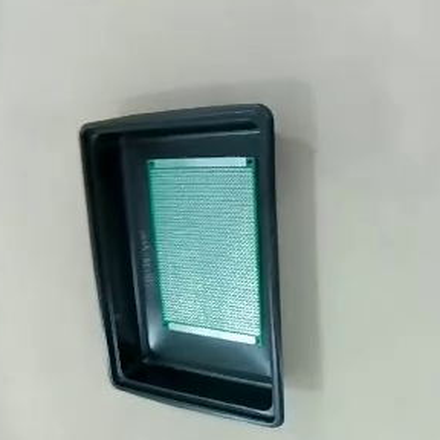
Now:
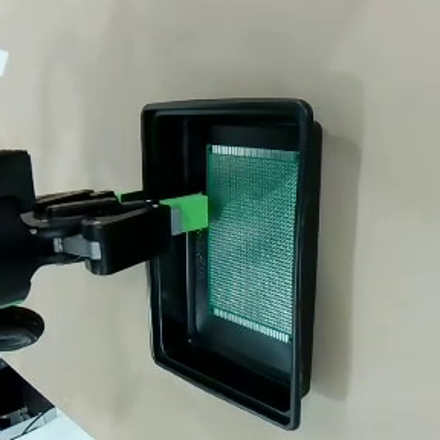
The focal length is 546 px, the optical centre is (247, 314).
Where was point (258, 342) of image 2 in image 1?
[222, 349]
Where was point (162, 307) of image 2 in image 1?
[116, 329]
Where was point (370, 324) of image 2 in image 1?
[339, 312]
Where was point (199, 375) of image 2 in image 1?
[165, 391]
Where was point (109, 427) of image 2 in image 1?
out of view
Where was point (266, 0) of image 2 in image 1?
[206, 14]
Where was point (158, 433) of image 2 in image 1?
out of view
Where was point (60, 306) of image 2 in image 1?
out of view
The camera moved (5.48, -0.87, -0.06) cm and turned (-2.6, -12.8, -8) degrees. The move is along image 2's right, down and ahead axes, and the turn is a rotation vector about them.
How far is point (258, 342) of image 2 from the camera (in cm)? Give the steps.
In image 1: (222, 349)
Lens distortion: small
Corrected for the turn = (222, 349) rotated by (2.6, 12.8, 8) degrees = (342, 329)
Disparity in x = 342 - 258 = 84 px
Pixels from centre = 342 - 247 = 95 px
Depth = (focal length × move right - pixels from centre × move ahead) / disparity = (546 × 5.48 - 95 × (-0.06)) / 84 = (2992.08 - (-5.7)) / 84 = 2997.78 / 84 = 35.7 cm
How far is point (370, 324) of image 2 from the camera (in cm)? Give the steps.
In image 1: (339, 312)
Lens distortion: small
Corrected for the turn = (339, 312) rotated by (2.6, 12.8, 8) degrees = (472, 309)
Disparity in x = 472 - 370 = 102 px
Pixels from centre = 472 - 247 = 225 px
Depth = (focal length × move right - pixels from centre × move ahead) / disparity = (546 × 5.48 - 225 × (-0.06)) / 102 = (2992.08 - (-13.5)) / 102 = 3005.58 / 102 = 29.5 cm
